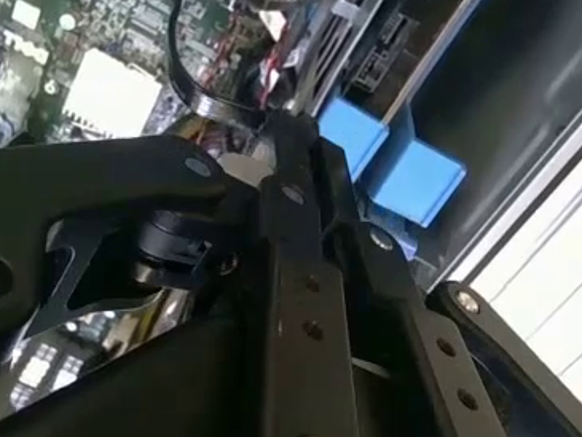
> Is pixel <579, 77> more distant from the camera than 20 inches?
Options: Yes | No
No
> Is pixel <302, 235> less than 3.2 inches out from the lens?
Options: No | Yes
No
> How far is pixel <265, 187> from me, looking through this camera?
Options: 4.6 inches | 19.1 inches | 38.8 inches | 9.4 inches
4.6 inches
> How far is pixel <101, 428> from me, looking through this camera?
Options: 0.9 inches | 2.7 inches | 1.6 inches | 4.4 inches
2.7 inches
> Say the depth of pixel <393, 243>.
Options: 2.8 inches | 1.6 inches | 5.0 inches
5.0 inches
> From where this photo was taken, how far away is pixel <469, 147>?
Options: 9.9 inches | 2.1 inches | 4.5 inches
9.9 inches
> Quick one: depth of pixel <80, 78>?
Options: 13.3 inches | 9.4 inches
13.3 inches
